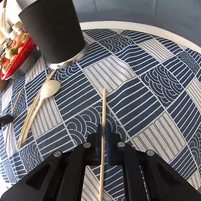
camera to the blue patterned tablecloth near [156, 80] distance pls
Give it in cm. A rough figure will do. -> 15 centimetres
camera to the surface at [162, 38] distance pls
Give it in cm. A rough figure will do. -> 20 centimetres
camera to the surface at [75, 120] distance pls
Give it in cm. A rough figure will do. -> 14 centimetres
